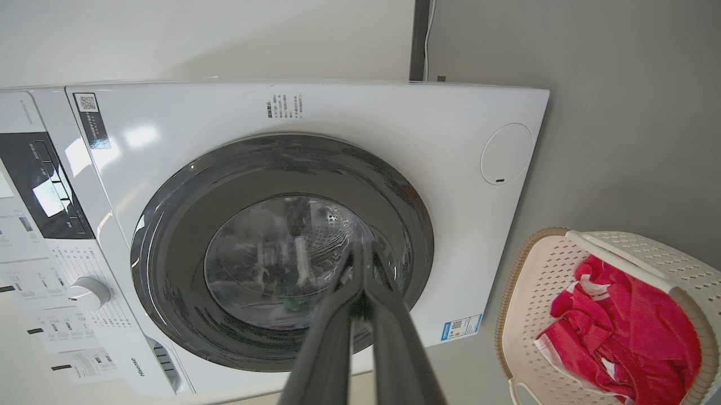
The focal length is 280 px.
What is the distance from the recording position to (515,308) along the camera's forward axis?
16.89 inches

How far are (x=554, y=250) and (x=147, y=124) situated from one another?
0.541 metres

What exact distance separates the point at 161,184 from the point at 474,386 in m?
0.880

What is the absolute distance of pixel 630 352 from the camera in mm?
327

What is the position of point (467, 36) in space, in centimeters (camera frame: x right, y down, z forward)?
(25.3, -44.1, 63.5)

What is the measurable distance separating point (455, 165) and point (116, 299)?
57.2 centimetres

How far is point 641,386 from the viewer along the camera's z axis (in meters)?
0.309

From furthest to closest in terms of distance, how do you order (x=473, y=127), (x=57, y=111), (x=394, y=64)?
(x=394, y=64) → (x=473, y=127) → (x=57, y=111)

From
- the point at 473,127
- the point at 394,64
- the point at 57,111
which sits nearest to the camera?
the point at 57,111

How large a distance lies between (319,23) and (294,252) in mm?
510

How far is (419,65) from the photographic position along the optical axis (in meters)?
0.694

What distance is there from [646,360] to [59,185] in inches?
29.24

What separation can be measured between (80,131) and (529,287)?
24.50 inches

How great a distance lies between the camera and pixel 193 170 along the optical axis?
0.338 metres

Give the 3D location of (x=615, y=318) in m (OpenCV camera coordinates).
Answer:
(0.329, 0.121, 0.342)

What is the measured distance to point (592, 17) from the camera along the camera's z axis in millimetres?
356

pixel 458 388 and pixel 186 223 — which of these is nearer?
pixel 186 223

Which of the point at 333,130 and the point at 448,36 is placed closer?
the point at 333,130

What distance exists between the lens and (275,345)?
532 millimetres

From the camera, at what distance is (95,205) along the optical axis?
1.140ft

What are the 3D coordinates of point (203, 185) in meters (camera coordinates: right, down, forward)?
(-0.196, -0.050, 0.345)

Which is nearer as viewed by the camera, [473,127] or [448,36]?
[473,127]

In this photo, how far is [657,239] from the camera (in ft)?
1.050
